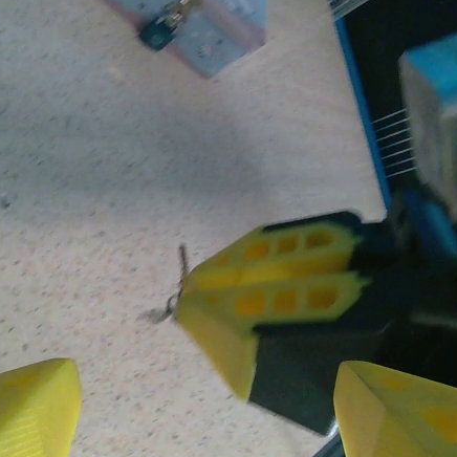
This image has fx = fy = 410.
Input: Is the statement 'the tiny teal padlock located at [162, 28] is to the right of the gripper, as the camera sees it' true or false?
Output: False
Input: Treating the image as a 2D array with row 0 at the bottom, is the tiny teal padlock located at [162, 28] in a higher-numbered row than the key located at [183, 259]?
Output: Yes
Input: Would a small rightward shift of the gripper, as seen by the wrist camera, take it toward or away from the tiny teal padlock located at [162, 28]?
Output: Away from
